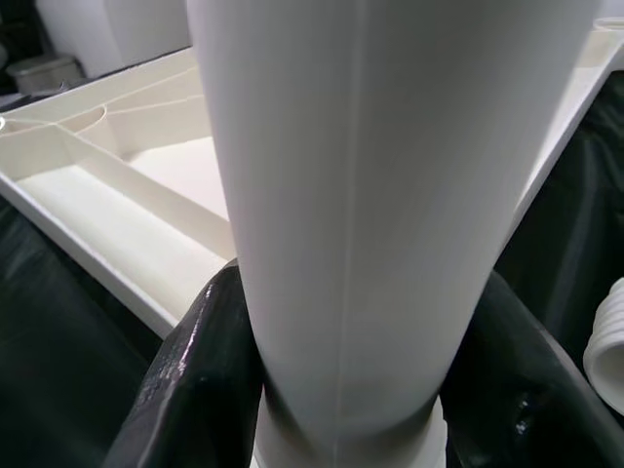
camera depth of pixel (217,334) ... 5.8 centimetres
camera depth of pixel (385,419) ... 6.1 centimetres
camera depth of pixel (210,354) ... 5.6 centimetres
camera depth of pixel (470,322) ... 6.1 centimetres
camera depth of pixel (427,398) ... 6.3 centimetres
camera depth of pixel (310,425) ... 6.4 centimetres
